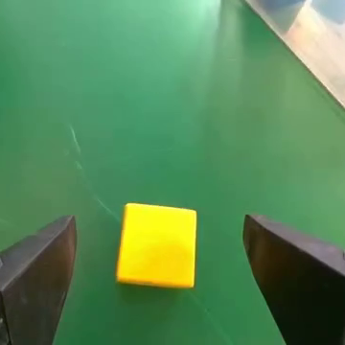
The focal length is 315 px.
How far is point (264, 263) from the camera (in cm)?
9.2
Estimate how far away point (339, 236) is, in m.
0.161
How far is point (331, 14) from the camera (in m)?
0.212
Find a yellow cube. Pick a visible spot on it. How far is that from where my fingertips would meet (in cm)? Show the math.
Where the fingertips would meet: pixel (164, 228), depth: about 10.9 cm
Yellow cube: pixel (156, 243), depth: about 12.7 cm
Ahead = object depth - fingertip depth = 12.7 - 10.9 = 1.8 cm
Right of the fingertips: about -0.2 cm
Down from the fingertips: about 0.9 cm
Total distance = sqrt(ahead^2 + right^2 + down^2) = sqrt(1.8^2 + (-0.2)^2 + 0.9^2) = 2.0 cm
